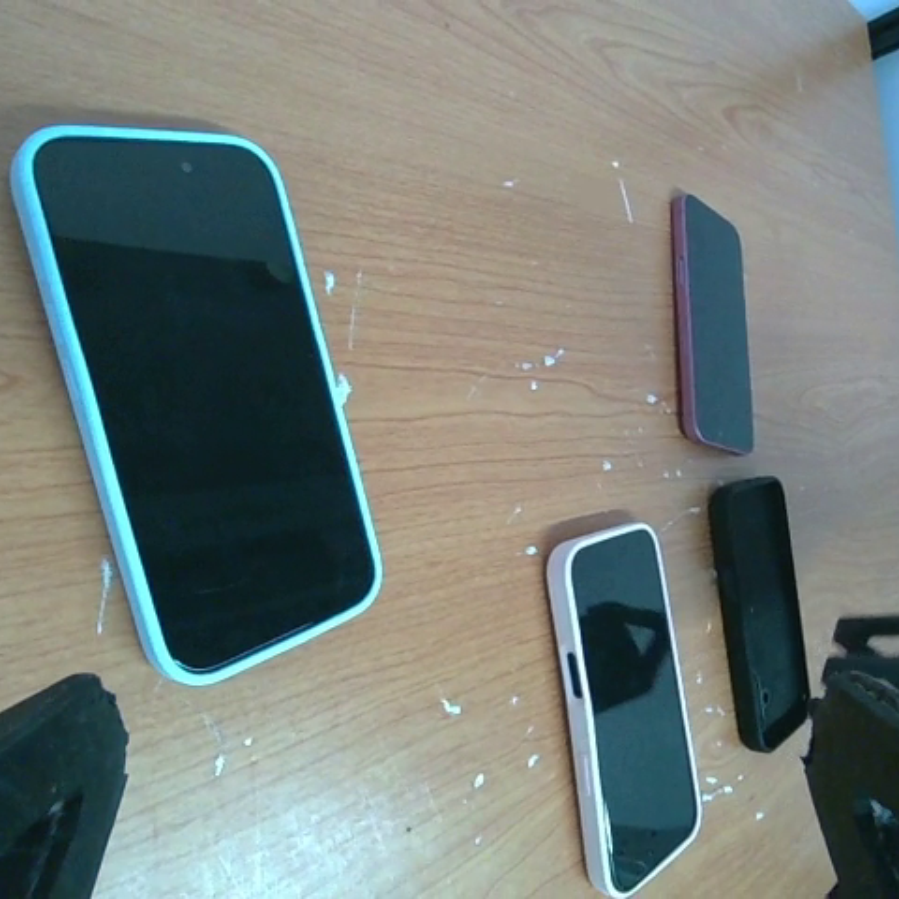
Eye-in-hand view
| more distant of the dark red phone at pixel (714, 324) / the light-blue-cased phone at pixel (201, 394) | dark red phone |
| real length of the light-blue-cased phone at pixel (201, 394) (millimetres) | 152 |
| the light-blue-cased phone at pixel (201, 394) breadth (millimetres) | 77 |
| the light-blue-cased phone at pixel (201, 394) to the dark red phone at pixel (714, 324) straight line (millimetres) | 314 |
